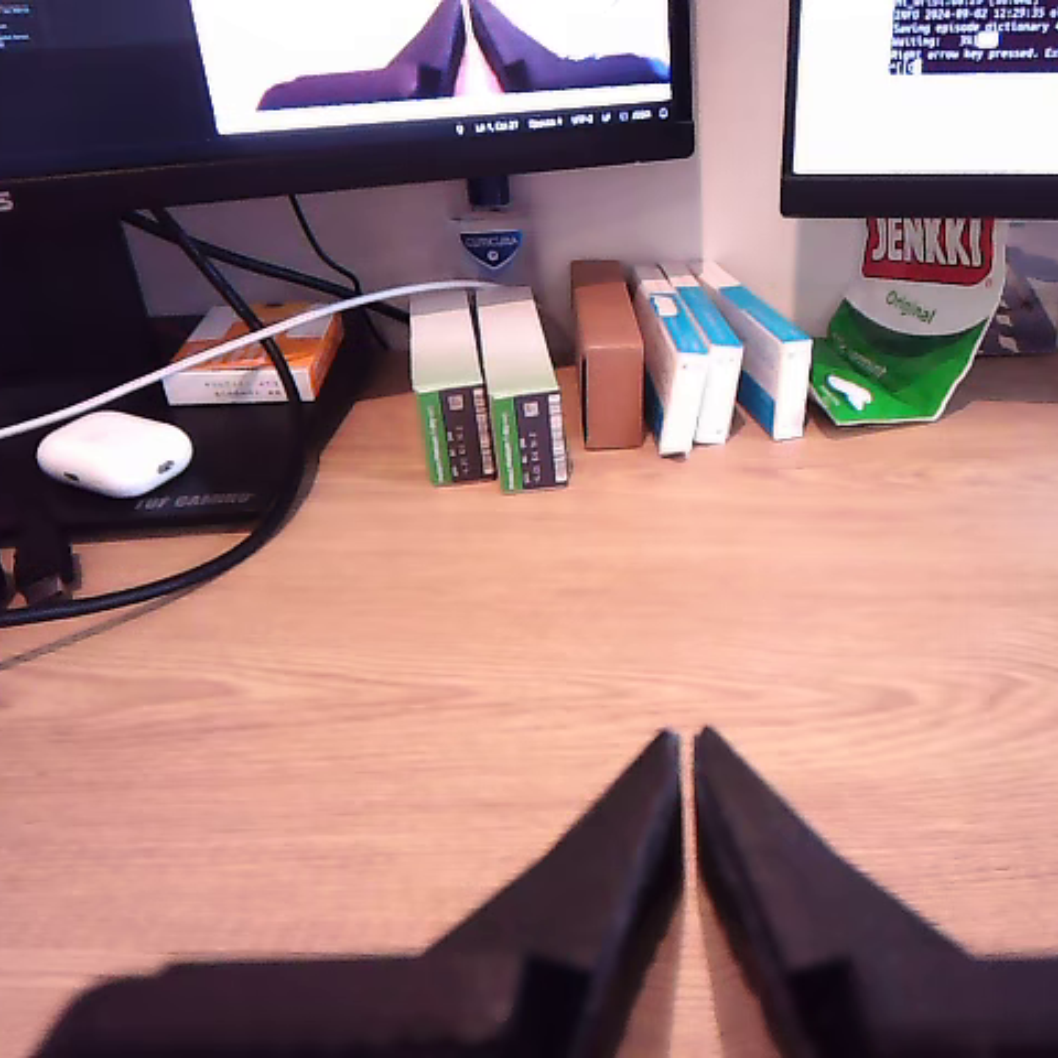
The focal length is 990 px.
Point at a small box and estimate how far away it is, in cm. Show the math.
Location: (596, 375)
Edges: (578, 357), (642, 351)
Span in the image = √((642 − 578)² + (357 − 351)²) = 64 px
True span ≈ 3.1 cm
Distance = focal length × true span ÷ span in the image = 990 × 3.1 ÷ 64 = 48.0 cm
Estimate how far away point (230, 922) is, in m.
0.264
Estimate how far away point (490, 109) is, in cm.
47.0
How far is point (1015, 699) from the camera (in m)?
0.329
